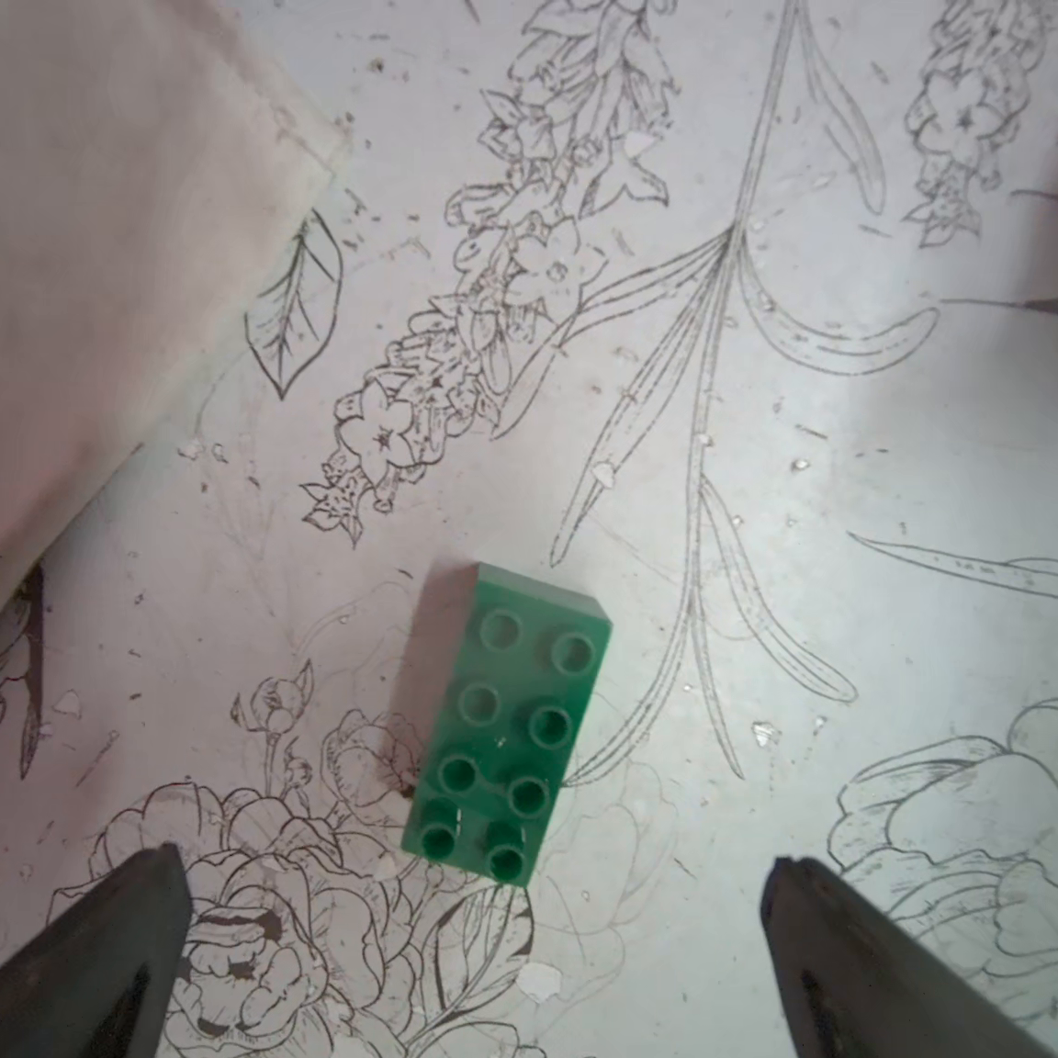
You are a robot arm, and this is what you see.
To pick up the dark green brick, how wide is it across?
3.1cm
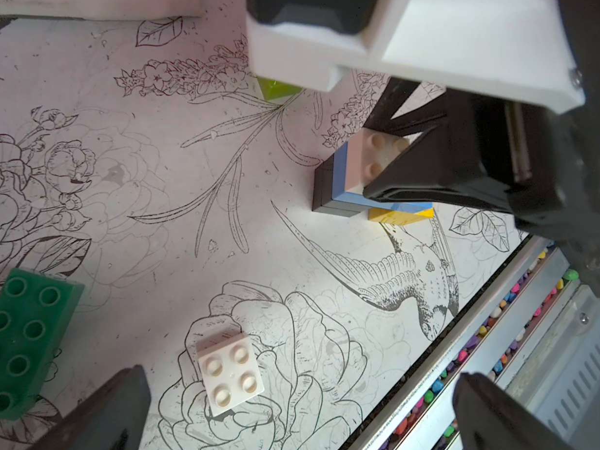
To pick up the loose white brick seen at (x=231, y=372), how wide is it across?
3.2cm
